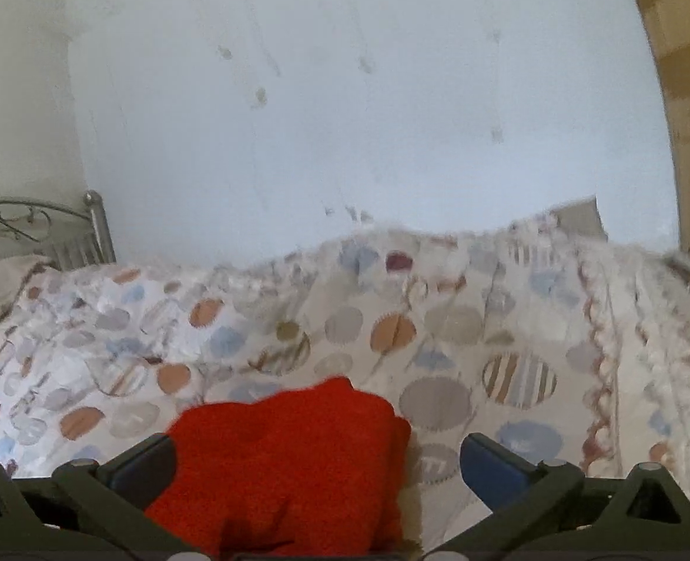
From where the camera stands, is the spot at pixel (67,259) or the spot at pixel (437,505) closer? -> the spot at pixel (437,505)
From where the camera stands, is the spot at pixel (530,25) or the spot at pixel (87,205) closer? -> the spot at pixel (530,25)
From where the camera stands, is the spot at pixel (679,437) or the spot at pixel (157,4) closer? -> the spot at pixel (679,437)
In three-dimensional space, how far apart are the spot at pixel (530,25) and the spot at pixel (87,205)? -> 75.9 inches
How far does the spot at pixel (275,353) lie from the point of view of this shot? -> 22.5 inches
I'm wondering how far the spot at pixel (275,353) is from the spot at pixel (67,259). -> 60.1 inches
